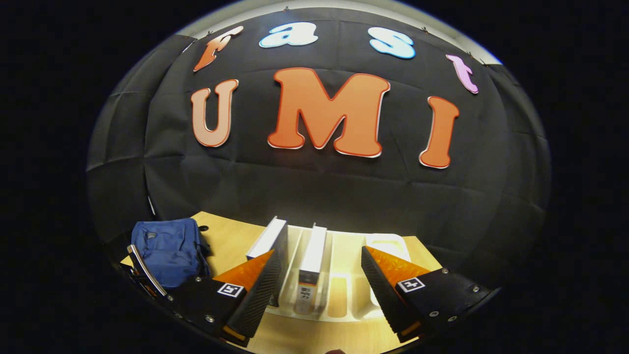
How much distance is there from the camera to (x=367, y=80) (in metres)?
0.355

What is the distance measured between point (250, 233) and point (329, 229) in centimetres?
32.9

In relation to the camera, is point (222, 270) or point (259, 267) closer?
point (259, 267)

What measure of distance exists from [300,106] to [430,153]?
46.4cm

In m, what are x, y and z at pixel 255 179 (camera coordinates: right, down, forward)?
(-0.219, -0.009, 0.544)

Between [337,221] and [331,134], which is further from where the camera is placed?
[337,221]

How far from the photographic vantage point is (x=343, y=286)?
34.2 cm

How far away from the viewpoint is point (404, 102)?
0.370 metres

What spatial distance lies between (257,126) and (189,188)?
521 mm

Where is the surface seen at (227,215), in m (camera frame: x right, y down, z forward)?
(-0.412, 0.178, 0.634)

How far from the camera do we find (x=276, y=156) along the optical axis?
0.495 m

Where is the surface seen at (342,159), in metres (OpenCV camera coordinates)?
(0.084, -0.079, 0.479)

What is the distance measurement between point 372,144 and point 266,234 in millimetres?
399

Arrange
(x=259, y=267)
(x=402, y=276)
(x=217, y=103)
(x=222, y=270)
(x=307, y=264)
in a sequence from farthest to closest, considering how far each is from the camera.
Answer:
(x=217, y=103), (x=222, y=270), (x=307, y=264), (x=259, y=267), (x=402, y=276)

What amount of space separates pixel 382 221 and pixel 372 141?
1.178ft

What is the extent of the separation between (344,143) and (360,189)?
0.616ft

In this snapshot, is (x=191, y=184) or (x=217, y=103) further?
(x=191, y=184)

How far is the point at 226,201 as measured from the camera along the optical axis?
60.2 cm

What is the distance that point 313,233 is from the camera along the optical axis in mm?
286

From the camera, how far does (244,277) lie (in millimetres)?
85

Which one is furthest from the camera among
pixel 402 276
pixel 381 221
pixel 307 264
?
pixel 381 221

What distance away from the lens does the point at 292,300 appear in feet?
0.908

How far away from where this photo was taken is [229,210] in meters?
0.620
